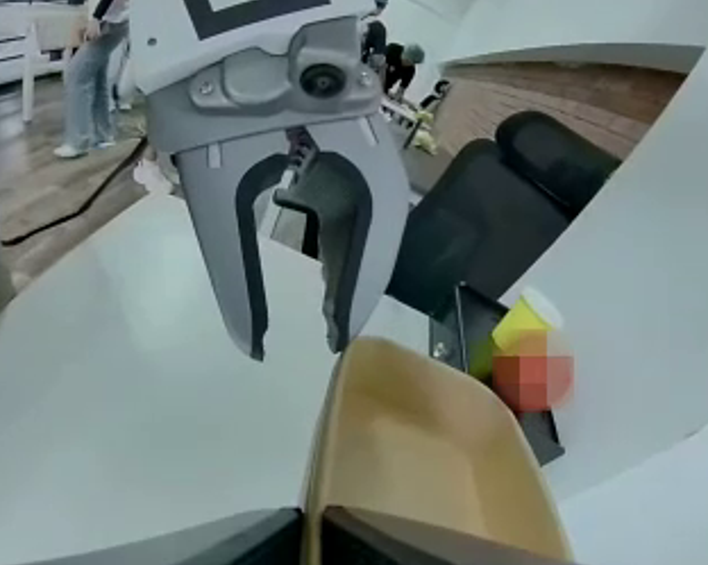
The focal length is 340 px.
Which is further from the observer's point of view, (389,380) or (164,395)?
(164,395)

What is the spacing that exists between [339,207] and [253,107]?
6.3 cm

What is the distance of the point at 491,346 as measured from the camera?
44.0cm

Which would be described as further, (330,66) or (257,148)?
(257,148)

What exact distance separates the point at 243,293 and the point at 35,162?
7.769 ft

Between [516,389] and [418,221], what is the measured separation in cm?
74.5

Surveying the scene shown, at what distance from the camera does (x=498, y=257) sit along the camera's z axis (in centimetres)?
87.5

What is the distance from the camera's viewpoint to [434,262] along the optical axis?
1000 millimetres

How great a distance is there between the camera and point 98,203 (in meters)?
1.467

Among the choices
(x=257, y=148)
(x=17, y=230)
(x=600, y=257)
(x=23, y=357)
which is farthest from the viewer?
(x=17, y=230)

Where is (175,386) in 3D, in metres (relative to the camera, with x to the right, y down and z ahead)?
(-0.162, 0.092, 0.273)

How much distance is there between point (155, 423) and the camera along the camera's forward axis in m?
0.240

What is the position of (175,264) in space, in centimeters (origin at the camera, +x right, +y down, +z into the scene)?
(-21.5, -2.7, 38.3)

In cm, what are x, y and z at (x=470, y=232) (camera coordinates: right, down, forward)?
(32.3, -14.2, 94.4)

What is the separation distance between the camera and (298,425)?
1.006 ft

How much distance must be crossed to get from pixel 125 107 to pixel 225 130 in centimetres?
339.2

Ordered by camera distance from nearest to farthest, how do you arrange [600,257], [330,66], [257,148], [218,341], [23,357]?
[330,66] < [257,148] < [23,357] < [218,341] < [600,257]

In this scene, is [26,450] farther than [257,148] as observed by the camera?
Yes

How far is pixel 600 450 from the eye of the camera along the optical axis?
30.0 centimetres

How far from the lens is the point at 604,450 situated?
296 mm

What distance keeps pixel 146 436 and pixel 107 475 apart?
45 mm

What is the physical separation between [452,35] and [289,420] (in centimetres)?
491.9

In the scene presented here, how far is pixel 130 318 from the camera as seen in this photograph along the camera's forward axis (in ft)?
0.982
